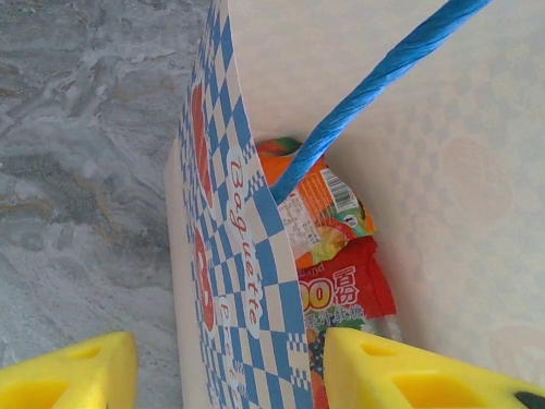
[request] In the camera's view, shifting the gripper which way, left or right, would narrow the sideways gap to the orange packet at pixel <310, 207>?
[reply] right
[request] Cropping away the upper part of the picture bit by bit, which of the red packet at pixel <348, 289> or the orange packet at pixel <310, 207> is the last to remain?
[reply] the red packet
